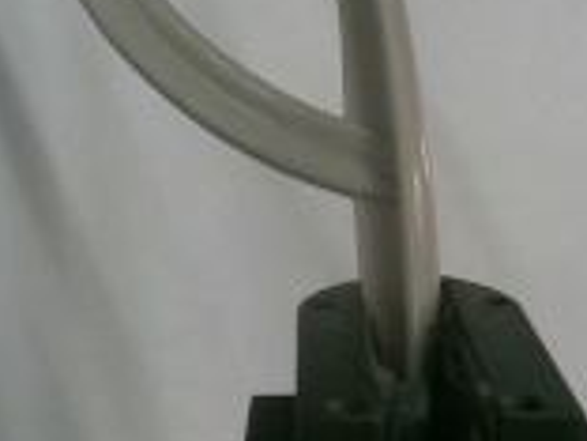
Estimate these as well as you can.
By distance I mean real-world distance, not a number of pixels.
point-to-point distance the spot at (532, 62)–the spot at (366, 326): 23.0 centimetres
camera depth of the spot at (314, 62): 27.1 centimetres
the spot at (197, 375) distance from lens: 21.2 centimetres
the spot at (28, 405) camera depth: 19.8 centimetres
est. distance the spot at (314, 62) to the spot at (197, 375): 11.3 centimetres
